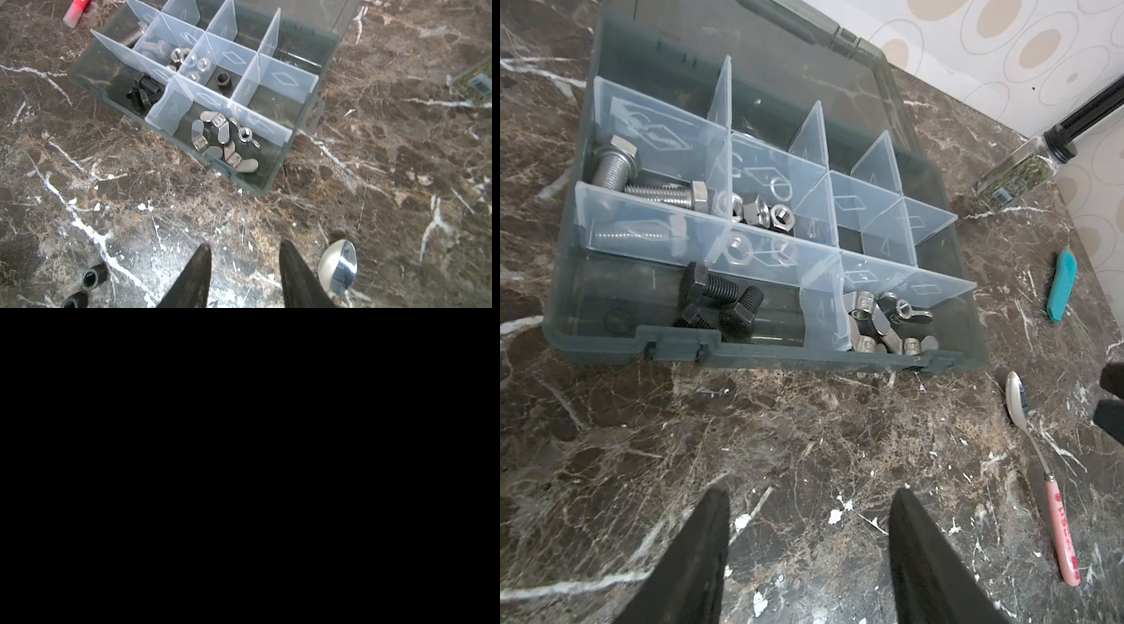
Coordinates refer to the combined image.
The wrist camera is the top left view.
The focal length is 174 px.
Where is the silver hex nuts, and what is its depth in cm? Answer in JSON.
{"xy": [177, 55], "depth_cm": 26.9}
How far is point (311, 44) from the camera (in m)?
0.225
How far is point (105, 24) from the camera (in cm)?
31.5
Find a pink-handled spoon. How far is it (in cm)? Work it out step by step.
Pixel: (338, 263)
Edge pixels: (318, 269), (357, 266)
Size in the image = √((357 - 318)² + (269 - 266)²) = 39 px
True size ≈ 3.9 cm
Distance from the camera = focal length · true size / size in the image = 174 · 3.9 / 39 = 17.4 cm
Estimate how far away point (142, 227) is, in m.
0.218
